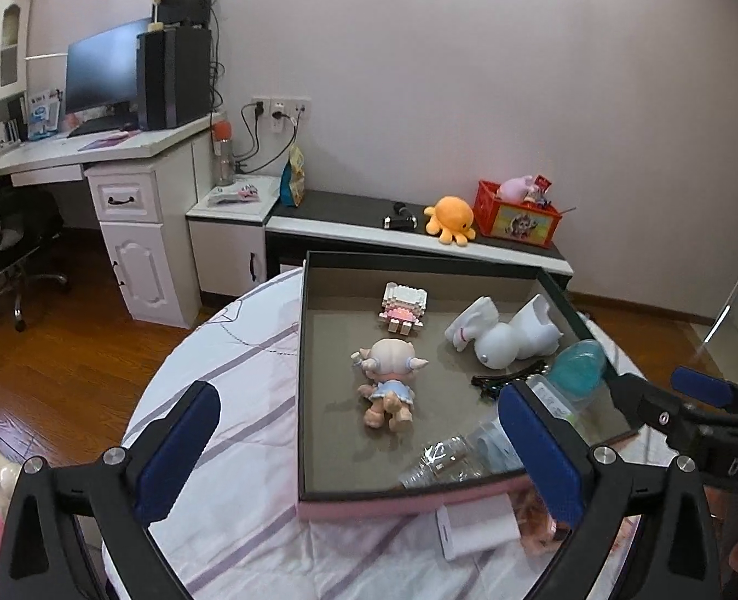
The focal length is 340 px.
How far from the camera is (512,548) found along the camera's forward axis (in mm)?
178

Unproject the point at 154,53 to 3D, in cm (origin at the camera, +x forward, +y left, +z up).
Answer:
(69.6, 68.1, 78.2)

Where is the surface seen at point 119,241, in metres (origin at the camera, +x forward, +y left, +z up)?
(0.914, 0.854, 0.193)

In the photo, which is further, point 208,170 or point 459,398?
point 208,170

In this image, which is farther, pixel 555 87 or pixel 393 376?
pixel 555 87

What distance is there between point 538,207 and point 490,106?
1.483 feet

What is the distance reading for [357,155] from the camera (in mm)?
1281

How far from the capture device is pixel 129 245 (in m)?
0.930

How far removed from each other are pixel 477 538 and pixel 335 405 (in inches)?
5.92

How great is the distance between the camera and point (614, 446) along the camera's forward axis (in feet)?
0.674

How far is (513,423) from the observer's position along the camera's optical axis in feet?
0.322

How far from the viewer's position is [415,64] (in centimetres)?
104.3

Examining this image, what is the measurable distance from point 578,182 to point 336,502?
1.653 m

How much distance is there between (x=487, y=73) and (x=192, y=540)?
1.484 m

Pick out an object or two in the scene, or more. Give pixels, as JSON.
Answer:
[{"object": "tray", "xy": [310, 364]}]

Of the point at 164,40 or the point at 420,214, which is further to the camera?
the point at 420,214

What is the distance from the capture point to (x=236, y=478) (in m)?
0.198

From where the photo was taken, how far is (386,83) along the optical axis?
1.094m
